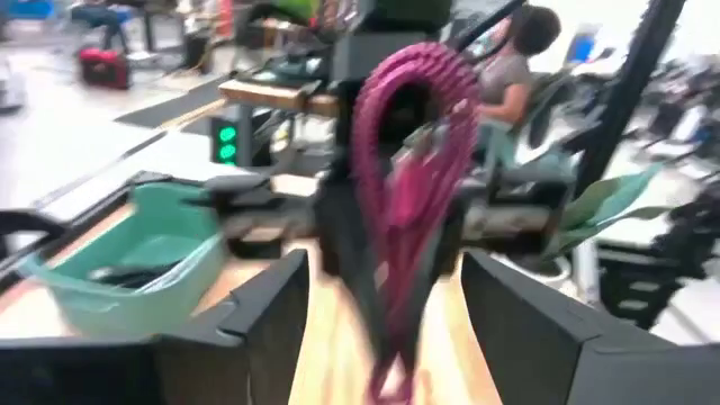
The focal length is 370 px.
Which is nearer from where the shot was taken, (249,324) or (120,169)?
(249,324)

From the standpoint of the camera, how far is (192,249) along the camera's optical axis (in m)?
0.496

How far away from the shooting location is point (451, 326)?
1.460 ft

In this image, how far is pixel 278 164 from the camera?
2.184 meters

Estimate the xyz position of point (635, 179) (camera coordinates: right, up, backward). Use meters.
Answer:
(0.316, 0.030, -0.417)

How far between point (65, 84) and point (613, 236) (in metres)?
5.018

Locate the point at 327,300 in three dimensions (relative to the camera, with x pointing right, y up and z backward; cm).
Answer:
(-4.3, -11.9, -45.3)

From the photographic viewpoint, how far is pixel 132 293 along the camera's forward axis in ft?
1.043

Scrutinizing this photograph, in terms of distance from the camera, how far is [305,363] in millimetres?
368

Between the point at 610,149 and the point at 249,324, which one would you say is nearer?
the point at 249,324

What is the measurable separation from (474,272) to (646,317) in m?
0.761

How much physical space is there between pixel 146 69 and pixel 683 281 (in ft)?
18.562

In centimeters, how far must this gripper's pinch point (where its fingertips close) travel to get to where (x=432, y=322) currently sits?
36.9

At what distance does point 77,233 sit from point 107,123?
326.6 centimetres

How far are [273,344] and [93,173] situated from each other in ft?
9.216

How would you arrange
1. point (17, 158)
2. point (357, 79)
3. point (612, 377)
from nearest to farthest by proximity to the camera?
1. point (612, 377)
2. point (357, 79)
3. point (17, 158)

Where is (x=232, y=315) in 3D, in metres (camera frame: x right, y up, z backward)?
(-0.024, -0.020, -0.067)

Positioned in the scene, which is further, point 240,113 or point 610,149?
point 240,113

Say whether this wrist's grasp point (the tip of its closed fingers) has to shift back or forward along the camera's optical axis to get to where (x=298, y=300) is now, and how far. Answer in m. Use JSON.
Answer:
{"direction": "back", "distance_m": 0.019}

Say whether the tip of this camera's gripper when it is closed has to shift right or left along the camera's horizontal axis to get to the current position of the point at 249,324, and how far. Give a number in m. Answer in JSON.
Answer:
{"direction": "left", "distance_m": 0.030}

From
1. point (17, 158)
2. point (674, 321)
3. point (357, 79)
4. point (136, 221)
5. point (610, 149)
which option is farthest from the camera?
point (17, 158)

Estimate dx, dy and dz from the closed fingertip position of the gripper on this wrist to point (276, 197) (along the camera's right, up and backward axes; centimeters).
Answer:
(-5.7, 2.3, -8.8)

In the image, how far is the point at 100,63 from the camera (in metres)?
3.802

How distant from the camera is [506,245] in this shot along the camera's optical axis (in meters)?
0.184

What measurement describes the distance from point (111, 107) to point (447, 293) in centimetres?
399.5

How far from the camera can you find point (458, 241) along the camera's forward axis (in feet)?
0.590

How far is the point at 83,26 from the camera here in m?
4.435
